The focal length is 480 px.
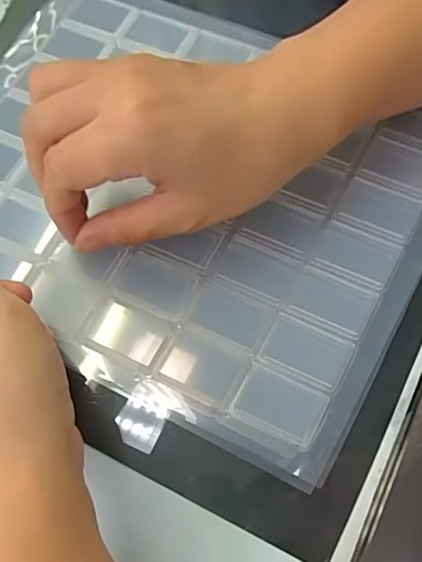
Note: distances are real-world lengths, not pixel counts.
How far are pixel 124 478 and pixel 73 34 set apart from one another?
28.4 cm

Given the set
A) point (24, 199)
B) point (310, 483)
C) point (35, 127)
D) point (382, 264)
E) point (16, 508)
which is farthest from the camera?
point (24, 199)

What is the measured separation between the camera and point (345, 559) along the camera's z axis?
19.4cm

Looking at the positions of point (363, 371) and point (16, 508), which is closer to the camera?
point (16, 508)

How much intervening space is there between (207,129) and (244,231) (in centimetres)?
6.5

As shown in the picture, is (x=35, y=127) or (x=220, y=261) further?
(x=220, y=261)

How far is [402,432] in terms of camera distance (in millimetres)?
225

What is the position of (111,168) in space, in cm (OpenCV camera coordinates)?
(-4.2, -4.3, 22.2)

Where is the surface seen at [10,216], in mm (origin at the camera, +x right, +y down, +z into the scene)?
(-113, -32, 287)

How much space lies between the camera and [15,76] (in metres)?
0.336

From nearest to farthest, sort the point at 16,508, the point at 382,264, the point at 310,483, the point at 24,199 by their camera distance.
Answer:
1. the point at 16,508
2. the point at 310,483
3. the point at 382,264
4. the point at 24,199

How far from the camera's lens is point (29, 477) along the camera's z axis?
141mm

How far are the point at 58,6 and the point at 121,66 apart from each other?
17.6 centimetres

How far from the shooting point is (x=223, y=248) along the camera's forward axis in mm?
270

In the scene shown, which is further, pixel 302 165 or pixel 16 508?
pixel 302 165

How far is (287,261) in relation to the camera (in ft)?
0.874

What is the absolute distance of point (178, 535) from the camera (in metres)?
0.202

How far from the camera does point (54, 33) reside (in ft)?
1.170

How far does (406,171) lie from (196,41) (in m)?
0.157

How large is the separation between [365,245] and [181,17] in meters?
0.198

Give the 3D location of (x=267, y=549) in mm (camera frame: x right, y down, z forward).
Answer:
(27, 122, 198)

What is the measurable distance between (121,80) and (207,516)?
18.9cm

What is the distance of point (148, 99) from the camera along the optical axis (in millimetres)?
216
